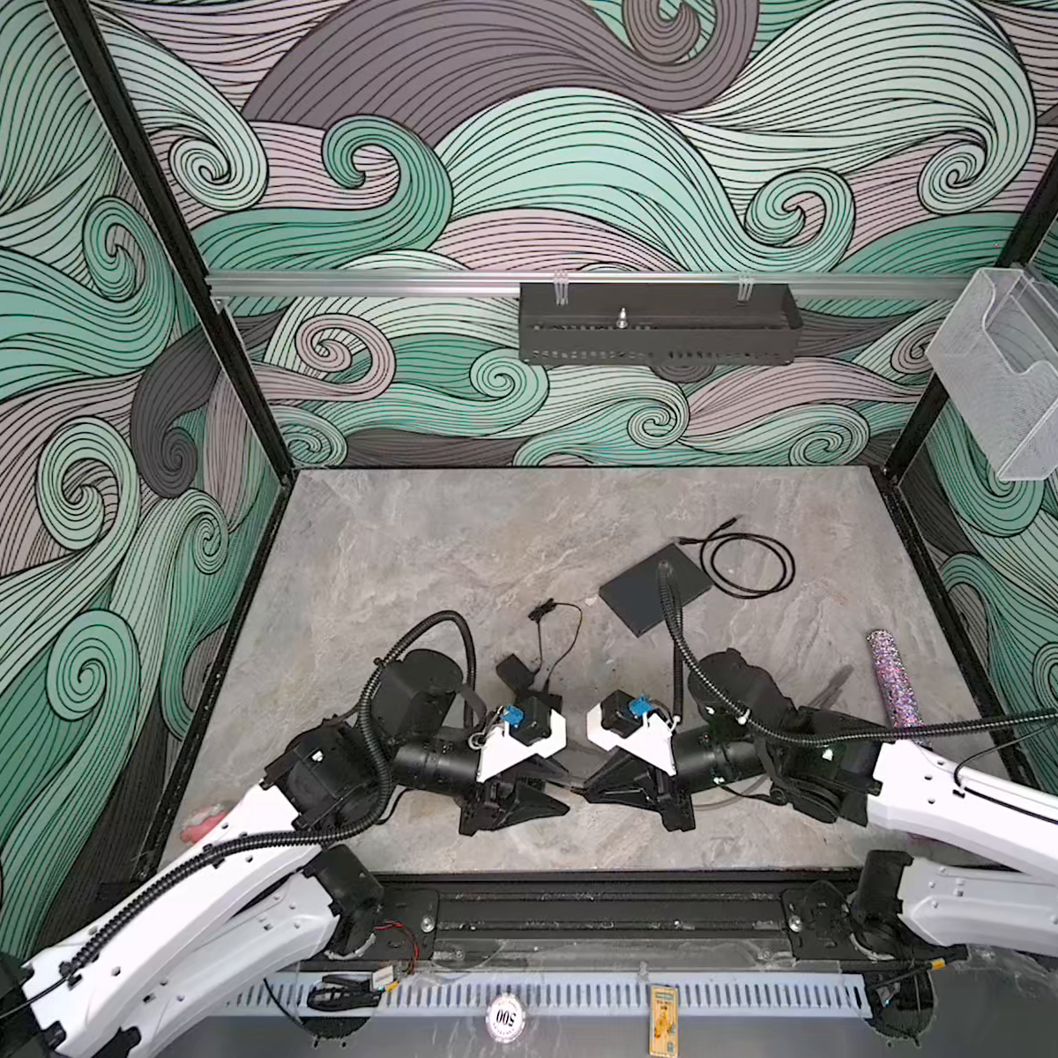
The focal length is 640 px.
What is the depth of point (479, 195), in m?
0.902
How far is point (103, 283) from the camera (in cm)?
79.5
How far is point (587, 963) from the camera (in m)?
0.728
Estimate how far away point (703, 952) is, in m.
0.734
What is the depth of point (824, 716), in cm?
56.8
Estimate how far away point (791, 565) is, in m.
1.101
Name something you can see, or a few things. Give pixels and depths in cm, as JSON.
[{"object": "white slotted cable duct", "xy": [823, 990], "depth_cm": 71.2}]
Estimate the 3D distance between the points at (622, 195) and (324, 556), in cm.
75.0
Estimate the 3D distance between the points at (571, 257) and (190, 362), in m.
0.605
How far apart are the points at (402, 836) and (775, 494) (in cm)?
85.7
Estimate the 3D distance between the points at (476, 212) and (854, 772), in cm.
84.2
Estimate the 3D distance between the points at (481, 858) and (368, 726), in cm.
35.6
